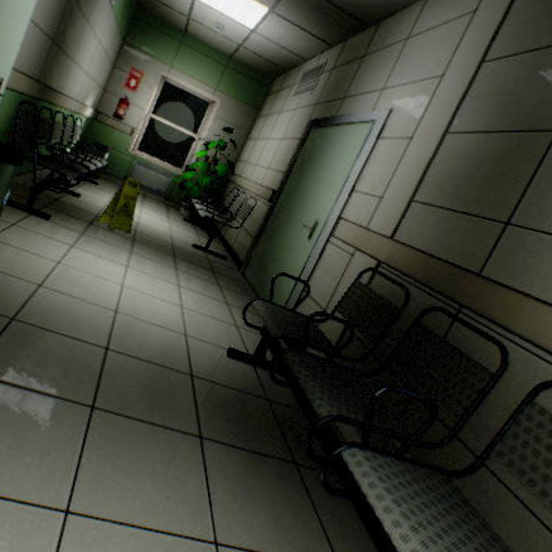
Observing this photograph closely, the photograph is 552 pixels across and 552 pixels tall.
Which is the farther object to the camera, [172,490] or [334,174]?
[334,174]

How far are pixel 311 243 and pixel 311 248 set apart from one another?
0.06m

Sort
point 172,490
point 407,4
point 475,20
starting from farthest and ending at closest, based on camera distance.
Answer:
point 407,4, point 475,20, point 172,490

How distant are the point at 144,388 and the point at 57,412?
0.48 metres

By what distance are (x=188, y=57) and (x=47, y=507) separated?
8.04 m

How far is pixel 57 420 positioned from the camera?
154cm

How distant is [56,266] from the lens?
278cm

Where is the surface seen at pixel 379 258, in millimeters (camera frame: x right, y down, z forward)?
(678, -134, 2813)

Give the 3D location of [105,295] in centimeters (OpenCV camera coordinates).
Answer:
(-121, 13, 274)

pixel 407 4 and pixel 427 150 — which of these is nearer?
pixel 427 150

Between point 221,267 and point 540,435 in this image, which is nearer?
point 540,435

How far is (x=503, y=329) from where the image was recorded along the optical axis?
1.91 metres

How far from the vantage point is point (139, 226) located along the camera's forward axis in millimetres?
5190

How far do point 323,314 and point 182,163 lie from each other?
6905mm

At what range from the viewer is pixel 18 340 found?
6.01 ft

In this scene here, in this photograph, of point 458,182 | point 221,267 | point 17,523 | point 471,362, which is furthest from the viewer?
point 221,267

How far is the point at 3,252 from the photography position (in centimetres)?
257

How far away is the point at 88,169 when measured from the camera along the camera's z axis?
15.4ft

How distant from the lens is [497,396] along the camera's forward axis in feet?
6.21

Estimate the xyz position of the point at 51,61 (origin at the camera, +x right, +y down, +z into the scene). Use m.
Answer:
(-2.35, -2.25, 3.73)

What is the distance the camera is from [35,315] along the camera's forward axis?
6.86ft

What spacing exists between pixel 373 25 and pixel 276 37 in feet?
6.24

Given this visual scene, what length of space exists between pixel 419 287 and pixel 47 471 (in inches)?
80.1
